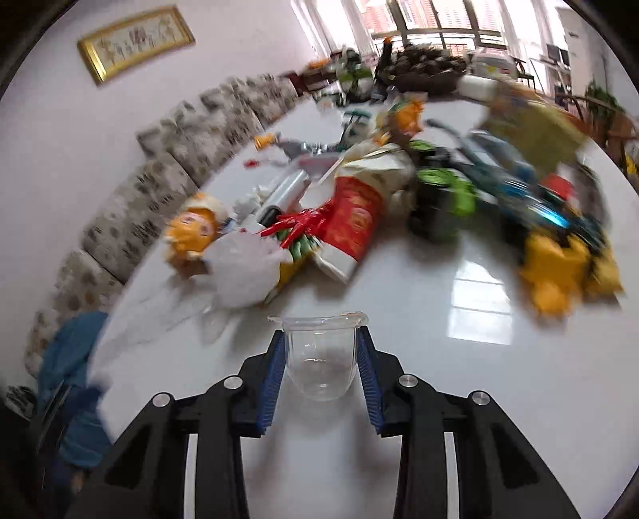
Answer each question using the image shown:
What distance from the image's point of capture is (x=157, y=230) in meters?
1.133

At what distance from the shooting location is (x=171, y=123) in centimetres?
118.1

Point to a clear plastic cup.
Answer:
(320, 353)

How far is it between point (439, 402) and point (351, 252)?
12.0cm

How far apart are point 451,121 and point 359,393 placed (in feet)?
1.332

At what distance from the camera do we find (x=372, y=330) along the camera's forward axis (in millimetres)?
151

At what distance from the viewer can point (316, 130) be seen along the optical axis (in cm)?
42.9

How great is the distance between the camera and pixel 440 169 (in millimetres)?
149

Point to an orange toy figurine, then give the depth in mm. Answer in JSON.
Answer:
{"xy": [192, 232], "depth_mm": 221}

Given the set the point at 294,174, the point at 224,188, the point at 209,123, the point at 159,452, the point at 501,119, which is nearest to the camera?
the point at 159,452

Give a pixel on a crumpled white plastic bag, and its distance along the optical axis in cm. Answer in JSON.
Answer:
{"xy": [244, 268], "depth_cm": 15.5}

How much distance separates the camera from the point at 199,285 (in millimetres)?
244

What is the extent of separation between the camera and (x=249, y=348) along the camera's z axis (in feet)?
0.567

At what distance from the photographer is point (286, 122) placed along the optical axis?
22.24 inches

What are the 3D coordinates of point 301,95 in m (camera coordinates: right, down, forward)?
(-0.223, -1.904, 2.071)

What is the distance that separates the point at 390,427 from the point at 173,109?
6.480 feet

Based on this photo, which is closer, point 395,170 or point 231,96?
point 395,170

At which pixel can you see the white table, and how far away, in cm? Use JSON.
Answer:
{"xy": [399, 319], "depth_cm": 14.8}

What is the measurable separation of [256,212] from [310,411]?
153 mm

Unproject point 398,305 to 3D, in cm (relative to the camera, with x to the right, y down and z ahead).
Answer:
(4.9, 1.8, 15.5)

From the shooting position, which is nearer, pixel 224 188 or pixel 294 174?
pixel 294 174
